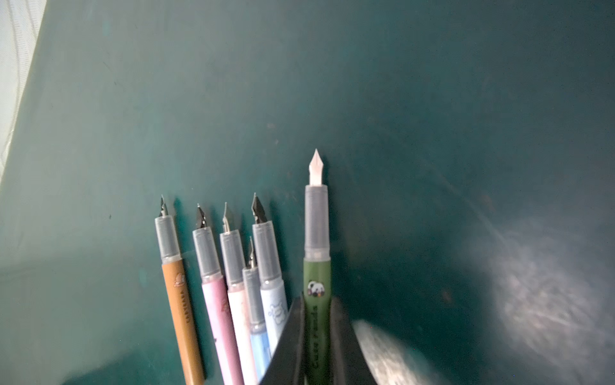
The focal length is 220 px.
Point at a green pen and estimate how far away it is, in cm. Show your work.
Location: (317, 261)
Endpoints: (303, 267), (330, 267)
Apparent size = 330 - 303 = 27 px
Physical size ≈ 1.1 cm
Depth = focal length * physical size / apparent size = 220 * 1.1 / 27 = 9.0 cm
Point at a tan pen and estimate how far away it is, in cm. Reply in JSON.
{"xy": [174, 273], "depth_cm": 14.7}
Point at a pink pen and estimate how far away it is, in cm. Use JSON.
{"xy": [214, 287], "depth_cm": 12.8}
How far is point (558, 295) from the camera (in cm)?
6.8
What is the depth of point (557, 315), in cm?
6.8
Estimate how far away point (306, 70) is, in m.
0.107
